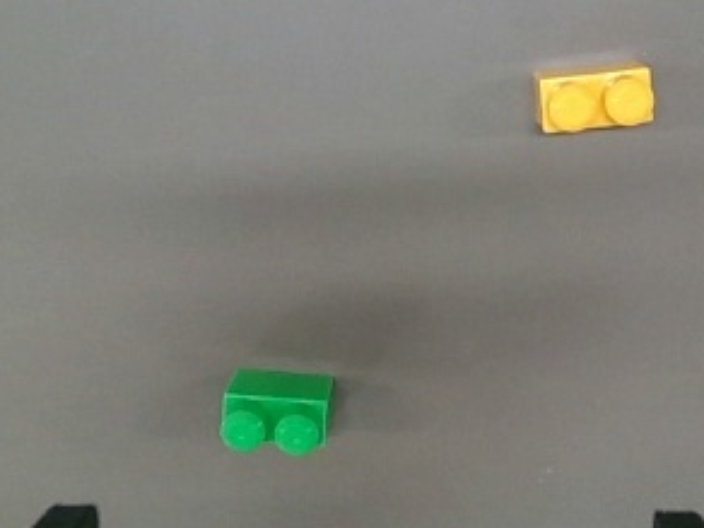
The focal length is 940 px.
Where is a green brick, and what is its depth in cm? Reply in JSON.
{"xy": [278, 408], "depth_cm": 56.8}
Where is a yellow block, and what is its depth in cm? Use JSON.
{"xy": [611, 95], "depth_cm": 52.0}
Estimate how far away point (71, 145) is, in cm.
56.5
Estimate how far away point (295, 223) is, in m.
0.578
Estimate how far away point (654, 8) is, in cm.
55.2
